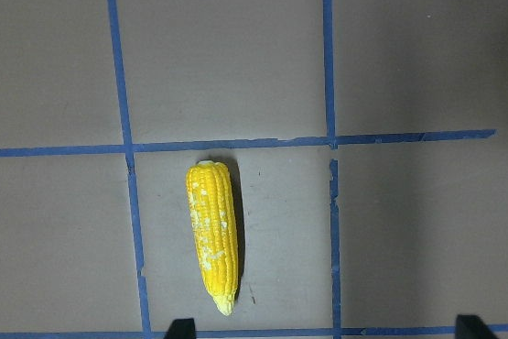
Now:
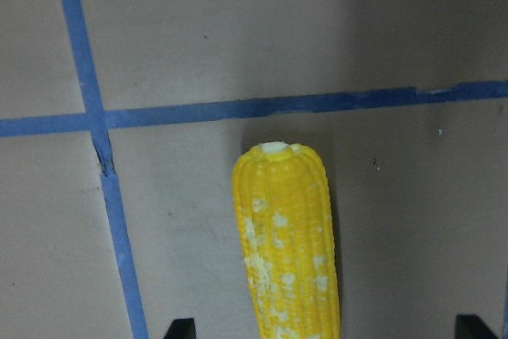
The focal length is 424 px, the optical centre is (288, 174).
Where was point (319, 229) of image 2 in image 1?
[222, 198]
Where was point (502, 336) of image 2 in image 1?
[330, 273]
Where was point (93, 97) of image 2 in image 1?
[128, 137]
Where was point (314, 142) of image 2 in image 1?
[228, 162]
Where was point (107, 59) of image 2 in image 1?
[136, 120]
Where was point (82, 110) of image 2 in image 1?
[122, 143]
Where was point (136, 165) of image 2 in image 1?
[145, 170]
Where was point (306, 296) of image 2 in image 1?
[215, 230]
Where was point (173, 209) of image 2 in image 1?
[161, 192]
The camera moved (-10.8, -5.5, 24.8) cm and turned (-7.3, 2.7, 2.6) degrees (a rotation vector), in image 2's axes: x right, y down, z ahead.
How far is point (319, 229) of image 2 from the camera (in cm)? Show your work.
Match in image 1: (222, 198)
Lens distortion: small
With the camera's turn undone = (222, 198) rotated by (7.3, -2.7, -2.6) degrees = (201, 147)
Parallax in x = 201 - 319 = -118 px
Pixels from centre = 201 - 288 = -87 px
Depth = (focal length * move right - pixels from centre * move ahead) / parallax = (424 * (-10.8) - (-87) * 24.8) / (-118) = (-4579.2 - (-2157.6)) / (-118) = -2421.6 / (-118) = 20.5 cm
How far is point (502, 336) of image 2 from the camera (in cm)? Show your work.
Match in image 1: (330, 273)
Lens distortion: small
With the camera's turn undone = (330, 273) rotated by (7.3, -2.7, -2.6) degrees = (312, 216)
Parallax in x = 312 - 502 = -190 px
Pixels from centre = 312 - 288 = 24 px
Depth = (focal length * move right - pixels from centre * move ahead) / parallax = (424 * (-10.8) - 24 * 24.8) / (-190) = (-4579.2 - 595.2) / (-190) = -5174.4 / (-190) = 27.2 cm
